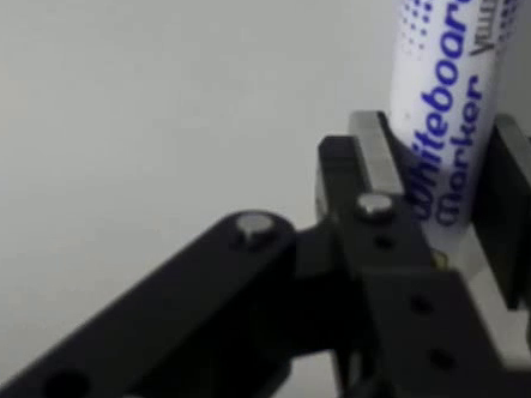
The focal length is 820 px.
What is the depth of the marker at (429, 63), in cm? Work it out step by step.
Actual size ≈ 1.8 cm
Edge pixels: (393, 58), (498, 73)
Size in the image = sqrt((498 - 393)^2 + (73 - 58)^2) = 106 px
Depth = focal length * actual size / size in the image = 820 * 1.8 / 106 = 13.9 cm
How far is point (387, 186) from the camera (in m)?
0.138
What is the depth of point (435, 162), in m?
0.156
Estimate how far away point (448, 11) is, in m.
0.138
